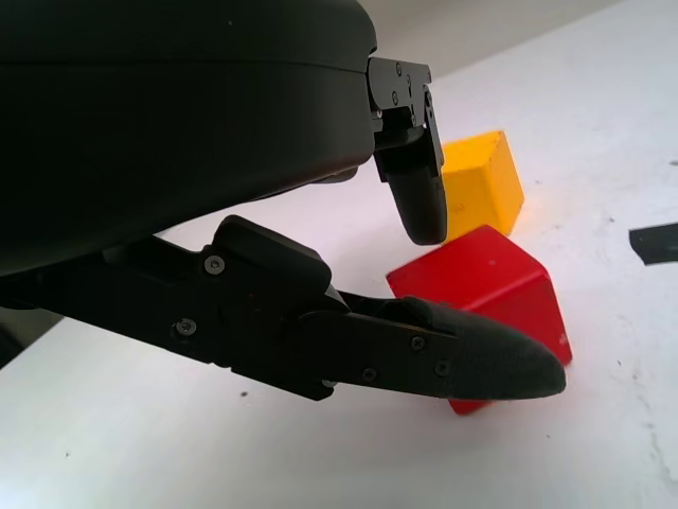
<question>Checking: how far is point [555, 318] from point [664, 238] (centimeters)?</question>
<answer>About 8.4 cm.</answer>
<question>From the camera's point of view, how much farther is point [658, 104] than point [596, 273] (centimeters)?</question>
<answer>About 8.9 cm.</answer>
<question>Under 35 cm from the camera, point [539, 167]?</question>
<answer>Yep.</answer>
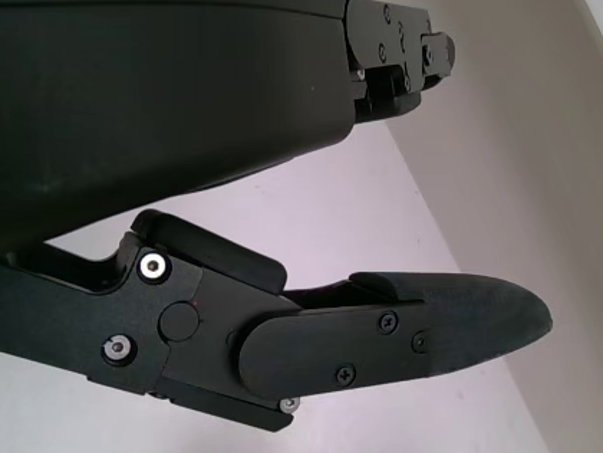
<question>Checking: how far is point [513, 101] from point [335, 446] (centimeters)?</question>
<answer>About 40.6 cm.</answer>
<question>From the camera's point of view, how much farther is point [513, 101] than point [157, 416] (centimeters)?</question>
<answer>About 34.2 cm.</answer>
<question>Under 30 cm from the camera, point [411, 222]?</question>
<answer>Nope.</answer>
